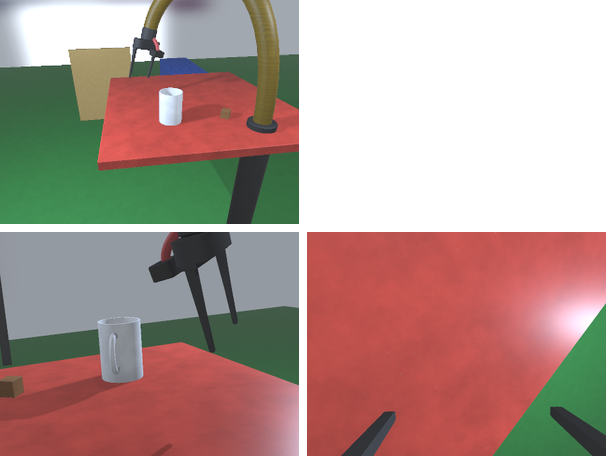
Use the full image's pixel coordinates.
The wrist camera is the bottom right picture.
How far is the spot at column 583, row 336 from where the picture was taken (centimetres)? 115 cm
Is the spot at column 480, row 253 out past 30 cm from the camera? no
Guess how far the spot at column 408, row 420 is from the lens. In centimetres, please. 21 cm
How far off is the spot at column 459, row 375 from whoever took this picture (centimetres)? 21 cm
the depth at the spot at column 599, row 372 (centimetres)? 126 cm
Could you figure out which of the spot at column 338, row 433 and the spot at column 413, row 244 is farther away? the spot at column 338, row 433
